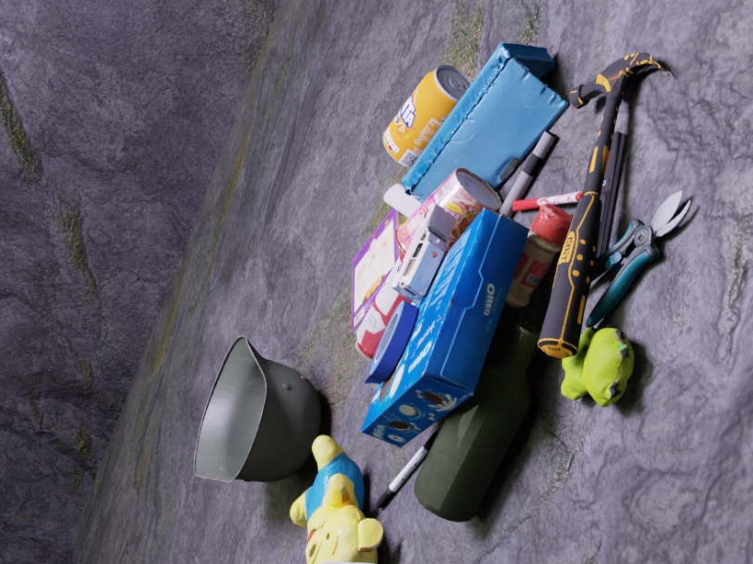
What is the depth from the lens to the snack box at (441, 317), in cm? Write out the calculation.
Opposite edges: (508, 219), (398, 446)
True span across the view ≈ 27.0 cm
Span in pixels = √((508 - 398)² + (446 - 219)²) = 252 px
Focal length ≈ 840 px
Depth = focal length · true span / span in pixels = 840 · 27.0 / 252 = 90.0 cm
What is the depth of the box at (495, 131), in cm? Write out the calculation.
Opposite edges: (533, 46), (422, 200)
True span across the view ≈ 23.0 cm
Span in pixels = √((533 - 422)² + (200 - 46)²) = 190 px
Depth = focal length · true span / span in pixels = 840 · 23.0 / 190 = 101.7 cm
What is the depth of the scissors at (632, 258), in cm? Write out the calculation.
Opposite edges: (692, 198), (585, 324)
True span across the view ≈ 14.9 cm
Span in pixels = √((692 - 585)² + (324 - 198)²) = 165 px
Depth = focal length · true span / span in pixels = 840 · 14.9 / 165 = 75.9 cm
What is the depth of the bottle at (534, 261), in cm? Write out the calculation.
Opposite edges: (557, 206), (519, 307)
True span across the view ≈ 11.2 cm
Span in pixels = √((557 - 519)² + (307 - 206)²) = 108 px
Depth = focal length · true span / span in pixels = 840 · 11.2 / 108 = 87.1 cm
